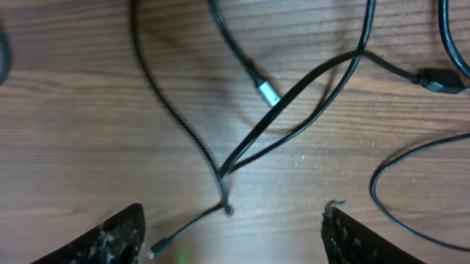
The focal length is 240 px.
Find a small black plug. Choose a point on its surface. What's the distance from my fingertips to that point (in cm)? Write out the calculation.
Where the fingertips would meet: pixel (233, 217), depth ≈ 9.5 cm
Small black plug: pixel (441, 81), depth ≈ 17.3 cm
Ahead = object depth - fingertip depth = 17.3 - 9.5 = 7.8 cm
Right of the fingertips ≈ 15.2 cm
Down from the fingertips ≈ -7.2 cm
Total distance = √(ahead² + right² + down²) = √(7.8² + 15.2² + (-7.2)²) = 18.5 cm
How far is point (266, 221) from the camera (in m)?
0.289
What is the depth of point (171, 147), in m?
0.217
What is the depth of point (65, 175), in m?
0.235
